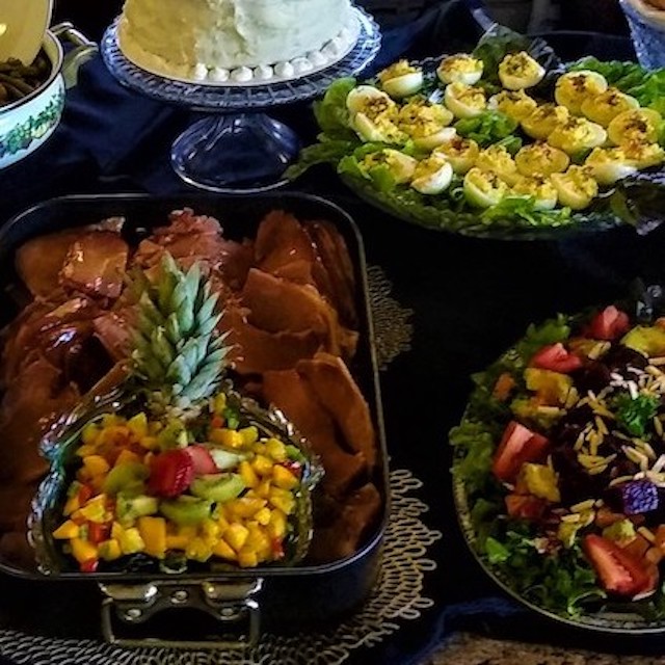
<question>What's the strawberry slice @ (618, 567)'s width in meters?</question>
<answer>0.03</answer>
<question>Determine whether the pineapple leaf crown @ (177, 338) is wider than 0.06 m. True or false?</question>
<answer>True.</answer>
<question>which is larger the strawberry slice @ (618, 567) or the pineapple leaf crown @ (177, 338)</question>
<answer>pineapple leaf crown</answer>
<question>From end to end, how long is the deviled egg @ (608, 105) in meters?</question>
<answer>0.06</answer>
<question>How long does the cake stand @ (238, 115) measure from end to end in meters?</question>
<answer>0.27</answer>
